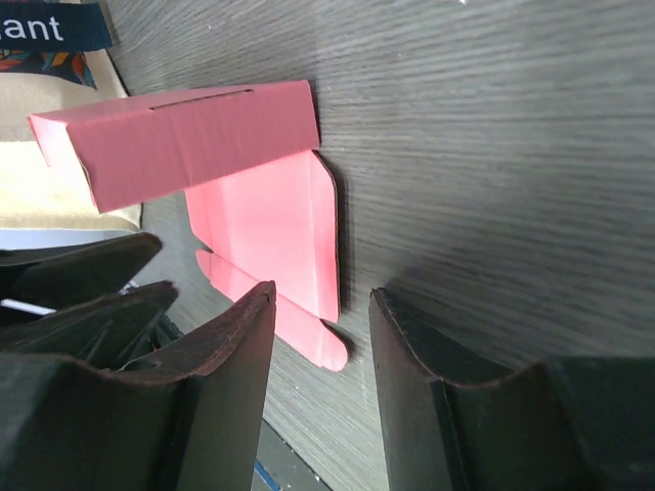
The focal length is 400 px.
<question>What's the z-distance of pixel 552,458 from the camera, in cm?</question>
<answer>3.5 centimeters.</answer>
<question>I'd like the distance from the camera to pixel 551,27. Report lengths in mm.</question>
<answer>Maybe 85 millimeters.</answer>
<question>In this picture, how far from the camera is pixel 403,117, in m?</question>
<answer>Roughly 0.121 meters.</answer>
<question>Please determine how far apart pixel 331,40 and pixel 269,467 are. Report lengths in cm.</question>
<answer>Somewhere around 29.8 centimeters.</answer>
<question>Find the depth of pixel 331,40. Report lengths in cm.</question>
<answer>13.6 centimeters or so.</answer>
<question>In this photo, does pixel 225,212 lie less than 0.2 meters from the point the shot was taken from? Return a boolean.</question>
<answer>false</answer>
